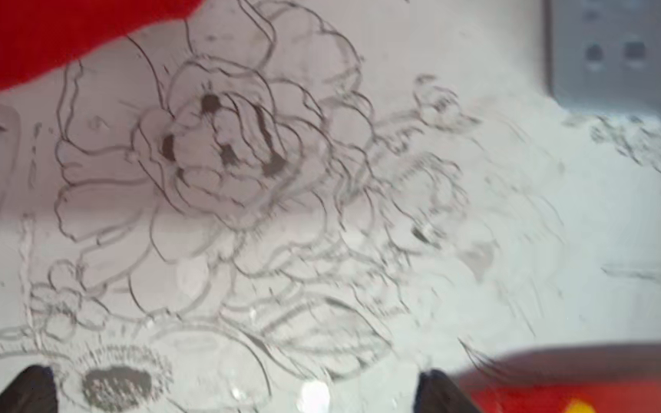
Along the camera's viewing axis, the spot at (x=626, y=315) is 21.3 centimeters out.
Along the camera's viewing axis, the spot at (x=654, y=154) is 20.5 centimeters out.
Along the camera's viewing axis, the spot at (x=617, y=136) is 20.0 centimeters out.
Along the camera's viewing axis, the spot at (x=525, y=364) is 20.7 centimeters out.
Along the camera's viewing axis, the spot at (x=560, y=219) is 20.1 centimeters out.
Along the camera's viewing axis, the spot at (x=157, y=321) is 17.3 centimeters out.
